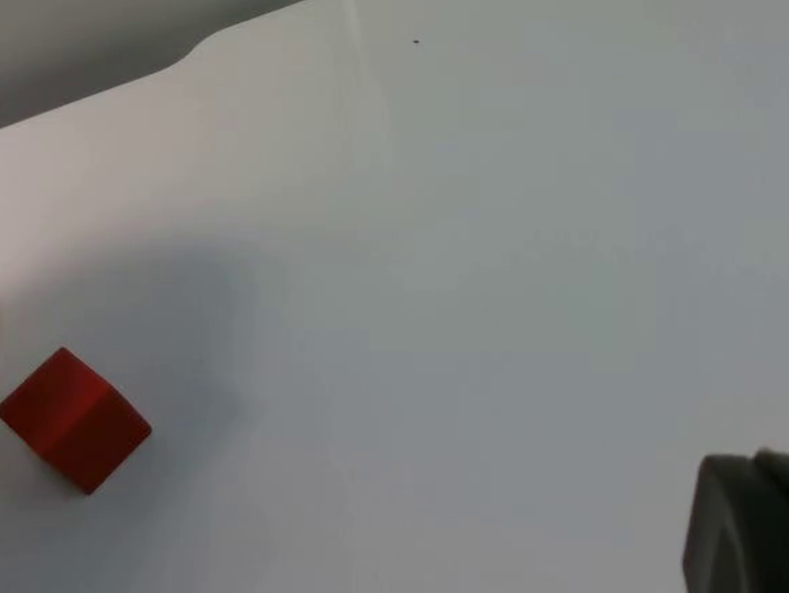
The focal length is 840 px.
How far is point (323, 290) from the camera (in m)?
0.529
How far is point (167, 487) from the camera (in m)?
0.462
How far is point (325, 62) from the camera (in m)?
0.683
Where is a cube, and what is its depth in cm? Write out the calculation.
Pixel: (65, 410)
Edges: (29, 376), (120, 463)
Size in pixels = √((120 − 29)² + (463 − 376)²) = 126 px
True size ≈ 6.9 cm
Depth = focal length × true size / size in pixels = 840 × 6.9 / 126 = 46.0 cm
